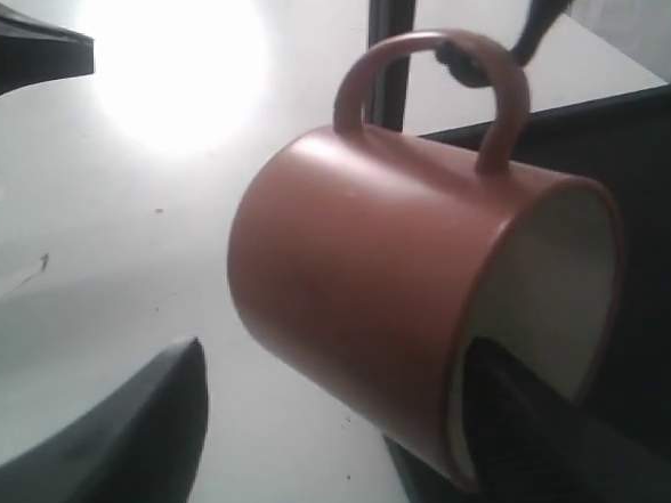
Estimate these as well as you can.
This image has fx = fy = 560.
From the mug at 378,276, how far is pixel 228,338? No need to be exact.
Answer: Approx. 29 centimeters
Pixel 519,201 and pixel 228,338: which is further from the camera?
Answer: Pixel 228,338
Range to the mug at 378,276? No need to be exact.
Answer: Approx. 13 centimeters
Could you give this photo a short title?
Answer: Mug hanging by its handle
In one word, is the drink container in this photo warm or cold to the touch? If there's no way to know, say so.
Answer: Unknown
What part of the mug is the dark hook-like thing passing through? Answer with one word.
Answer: Handle
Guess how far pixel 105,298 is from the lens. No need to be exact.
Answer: Approx. 41 centimeters
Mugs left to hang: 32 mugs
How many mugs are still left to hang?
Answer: There are 32 mugs left to hang.
